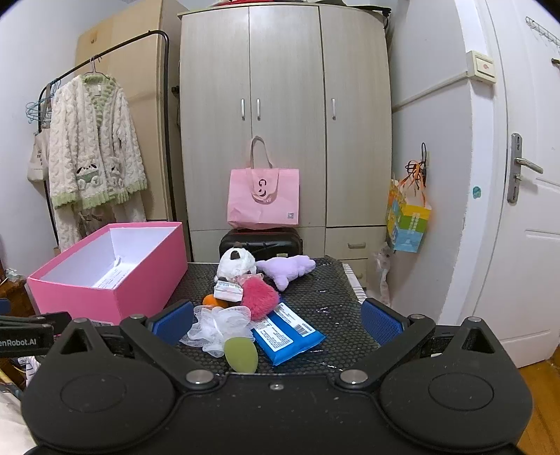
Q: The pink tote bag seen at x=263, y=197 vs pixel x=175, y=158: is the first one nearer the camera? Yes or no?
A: Yes.
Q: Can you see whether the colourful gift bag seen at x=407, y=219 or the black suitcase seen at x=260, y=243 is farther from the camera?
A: The black suitcase.
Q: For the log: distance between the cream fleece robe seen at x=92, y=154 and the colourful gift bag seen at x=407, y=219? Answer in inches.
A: About 52.6 inches.
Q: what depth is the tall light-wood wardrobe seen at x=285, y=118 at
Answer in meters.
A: About 1.126 meters.
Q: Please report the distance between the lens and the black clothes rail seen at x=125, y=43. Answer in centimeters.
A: About 79.4 centimeters.
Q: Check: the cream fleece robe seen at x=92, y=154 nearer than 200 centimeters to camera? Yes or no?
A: Yes.
